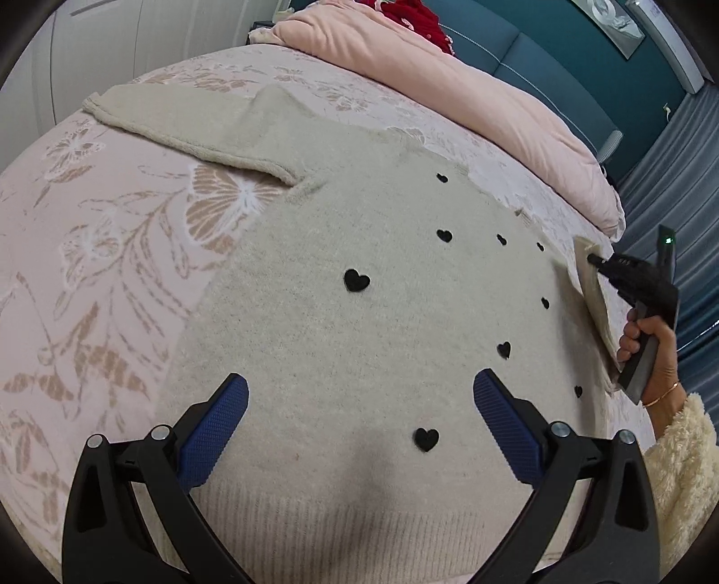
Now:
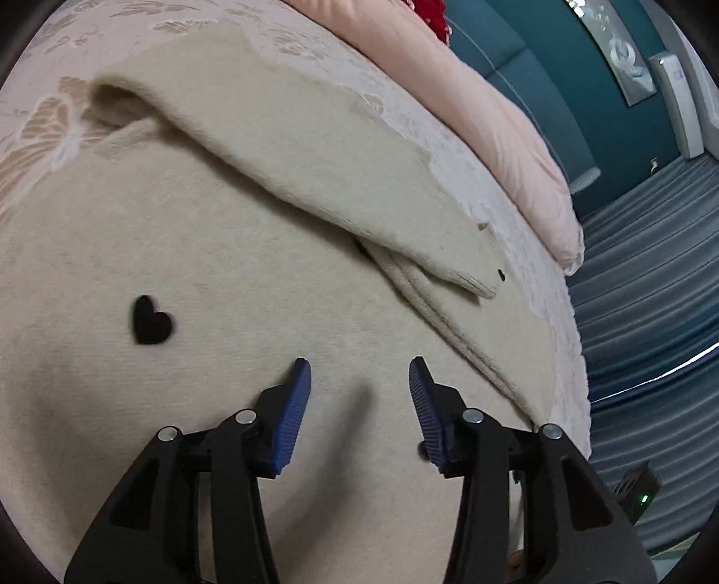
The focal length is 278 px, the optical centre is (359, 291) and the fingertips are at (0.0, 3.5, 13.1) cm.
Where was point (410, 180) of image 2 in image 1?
[458, 193]
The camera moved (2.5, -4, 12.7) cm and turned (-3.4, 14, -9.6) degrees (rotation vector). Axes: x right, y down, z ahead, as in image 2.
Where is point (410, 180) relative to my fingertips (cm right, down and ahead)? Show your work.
Match in image 1: (458, 193)
Lens distortion: too large to triangulate
Depth by eye ~ 24.5 cm
Right of the camera ~ 4.9 cm
Down from the camera ~ -10.5 cm
From the fingertips = (right, down, depth) - fingertips = (4.9, -10.5, 24.5) - (0.0, 3.5, 13.1) = (4.9, -14.0, 11.4) cm
Is that point where the fingertips would close? no
